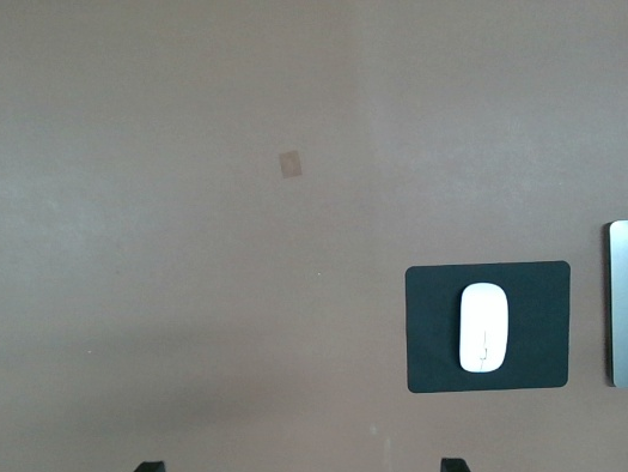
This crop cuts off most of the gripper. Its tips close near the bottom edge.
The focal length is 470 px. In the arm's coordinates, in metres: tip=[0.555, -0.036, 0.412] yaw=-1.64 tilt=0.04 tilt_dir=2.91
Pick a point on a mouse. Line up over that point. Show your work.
Mouse: at (483, 310)
Spot straight below the gripper: (329, 299)
Gap right in the picture ≈ 0.189 m
Gap up in the picture ≈ -0.014 m
Picture right, in the arm's axes = (cos(yaw), sin(yaw)) = (cos(-1.64), sin(-1.64)) = (-0.069, -0.998)
Picture up, in the arm's axes = (-sin(yaw), cos(yaw)) = (0.998, -0.069)
Move = gap right × picture right + gap up × picture up = 0.189 × (-0.069, -0.998) + (-0.014) × (0.998, -0.069) = (-0.027, -0.188) m
Goal = tip + move = (0.555, -0.036) + (-0.027, -0.188) = (0.528, -0.224) m
Length of the move = √((-0.027)² + (-0.188)²) = 0.190 m
Already lined up (within 0.02 m)? 0.190 ≥ 0.02, so no
